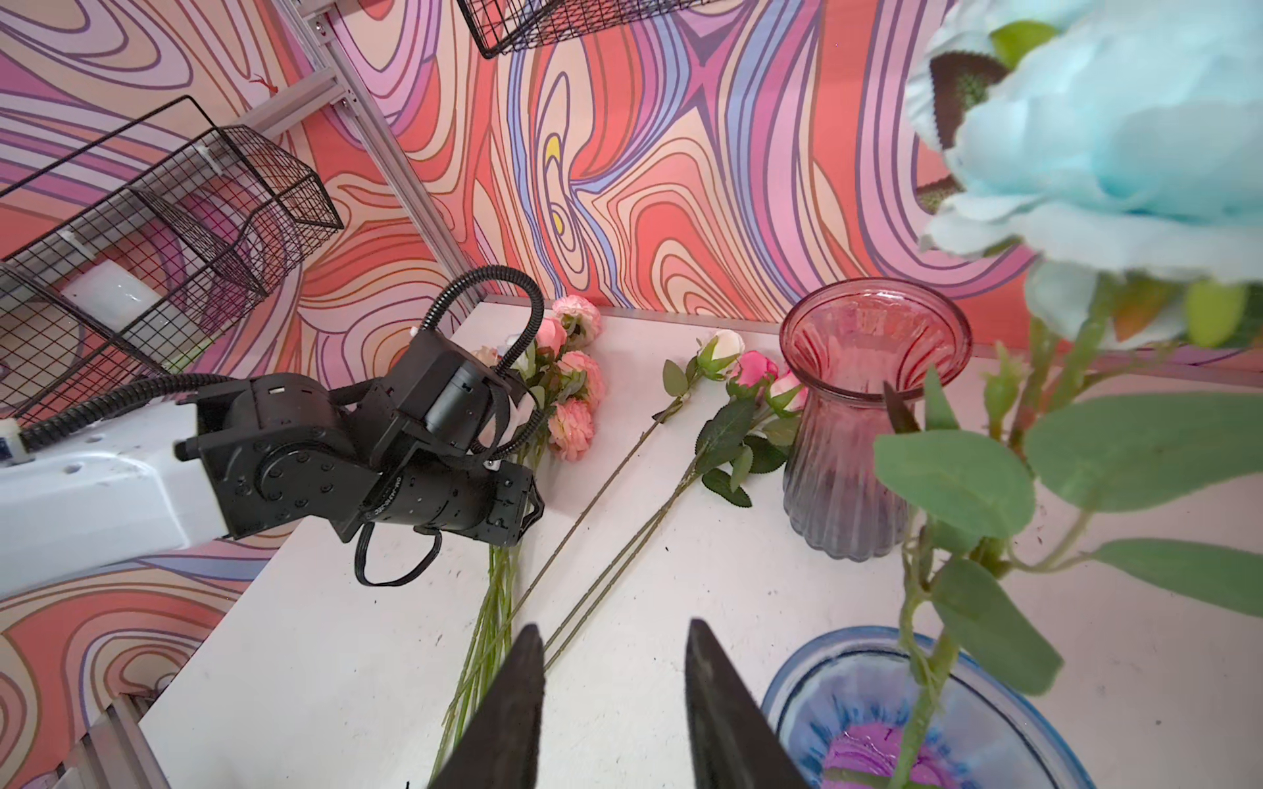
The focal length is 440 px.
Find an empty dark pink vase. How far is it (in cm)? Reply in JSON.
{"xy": [860, 438], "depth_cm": 29.1}
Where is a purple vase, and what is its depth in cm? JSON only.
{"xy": [861, 750], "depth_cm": 19.0}
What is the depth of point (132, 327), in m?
0.397
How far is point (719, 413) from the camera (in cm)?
48.7
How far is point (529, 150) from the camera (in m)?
0.613
